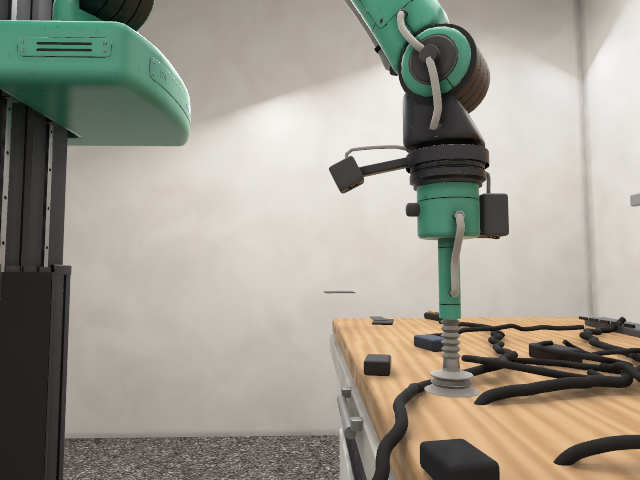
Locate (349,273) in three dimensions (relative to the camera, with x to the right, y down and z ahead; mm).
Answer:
(168, 191, 2660)

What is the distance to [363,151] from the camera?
2714 mm

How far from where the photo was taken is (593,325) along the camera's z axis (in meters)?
1.488

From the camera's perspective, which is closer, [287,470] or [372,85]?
[287,470]

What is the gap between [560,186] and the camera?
2.729 metres

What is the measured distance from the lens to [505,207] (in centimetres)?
38.8

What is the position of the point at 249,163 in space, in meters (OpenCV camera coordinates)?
(-0.407, -0.441, 2.692)

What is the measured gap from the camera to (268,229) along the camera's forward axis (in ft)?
8.749

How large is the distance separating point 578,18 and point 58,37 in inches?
122.66

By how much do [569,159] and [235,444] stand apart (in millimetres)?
2477

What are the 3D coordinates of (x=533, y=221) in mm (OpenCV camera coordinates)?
(1240, -107, 2709)

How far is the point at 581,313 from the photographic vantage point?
2677mm

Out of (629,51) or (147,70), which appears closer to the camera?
(147,70)

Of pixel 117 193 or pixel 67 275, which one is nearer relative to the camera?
pixel 67 275

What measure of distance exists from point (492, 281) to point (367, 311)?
0.740m

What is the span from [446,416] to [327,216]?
7.044 feet

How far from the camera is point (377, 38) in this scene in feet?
1.417

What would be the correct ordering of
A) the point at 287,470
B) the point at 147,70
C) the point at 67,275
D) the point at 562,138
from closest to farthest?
the point at 147,70 → the point at 67,275 → the point at 287,470 → the point at 562,138

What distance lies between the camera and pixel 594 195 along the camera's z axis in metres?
2.664

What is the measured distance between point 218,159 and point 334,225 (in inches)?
30.29

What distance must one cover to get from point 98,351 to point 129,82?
238.2 cm

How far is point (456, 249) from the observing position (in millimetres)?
375

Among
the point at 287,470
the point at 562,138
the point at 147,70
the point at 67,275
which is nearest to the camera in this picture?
the point at 147,70
